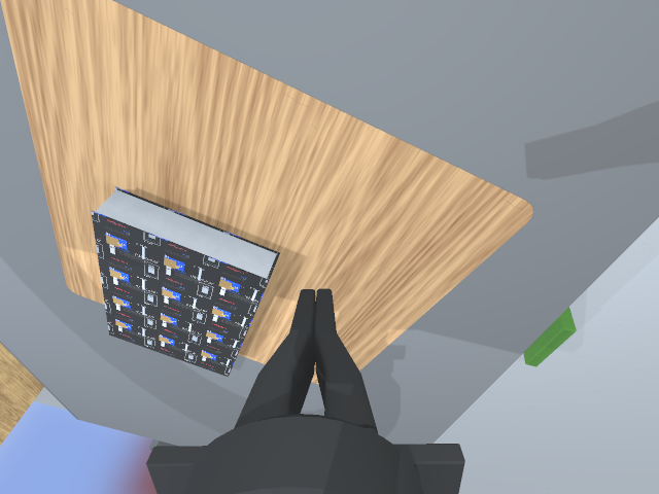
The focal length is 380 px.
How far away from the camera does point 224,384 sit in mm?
581

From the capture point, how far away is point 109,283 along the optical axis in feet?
1.228

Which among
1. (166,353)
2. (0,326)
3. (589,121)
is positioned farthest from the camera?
(0,326)

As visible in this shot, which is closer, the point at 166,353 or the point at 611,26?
the point at 611,26

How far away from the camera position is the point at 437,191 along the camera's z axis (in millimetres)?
266

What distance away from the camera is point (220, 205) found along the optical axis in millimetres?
316

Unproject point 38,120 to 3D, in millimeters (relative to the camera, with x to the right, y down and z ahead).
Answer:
(-221, -96, 291)

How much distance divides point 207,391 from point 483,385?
42.0 centimetres

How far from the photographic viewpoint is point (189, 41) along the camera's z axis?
22.6 centimetres

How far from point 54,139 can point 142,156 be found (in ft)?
0.243

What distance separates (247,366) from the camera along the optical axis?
0.523 m

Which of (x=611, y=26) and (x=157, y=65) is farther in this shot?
(x=157, y=65)

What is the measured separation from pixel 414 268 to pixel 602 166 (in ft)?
0.483

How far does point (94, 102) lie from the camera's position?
27.0 centimetres

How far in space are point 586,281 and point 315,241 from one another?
215 millimetres

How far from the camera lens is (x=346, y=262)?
13.20 inches

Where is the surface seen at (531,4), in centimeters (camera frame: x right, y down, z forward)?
(9.6, -11.5, 18.2)

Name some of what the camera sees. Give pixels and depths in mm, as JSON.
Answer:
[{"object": "book", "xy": [177, 281], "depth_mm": 348}]
